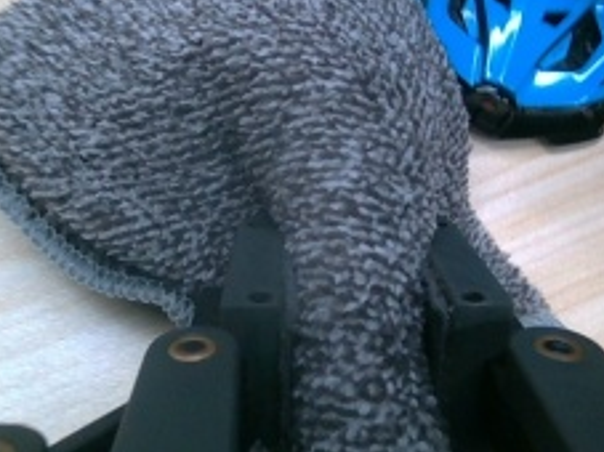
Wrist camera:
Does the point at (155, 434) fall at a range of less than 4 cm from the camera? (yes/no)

no

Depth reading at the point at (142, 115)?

9 cm

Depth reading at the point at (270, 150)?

9 cm

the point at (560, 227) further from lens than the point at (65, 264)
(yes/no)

yes

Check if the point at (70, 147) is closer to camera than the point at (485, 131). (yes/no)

yes

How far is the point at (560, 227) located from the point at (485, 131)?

3 cm

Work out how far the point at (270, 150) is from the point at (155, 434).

5 cm

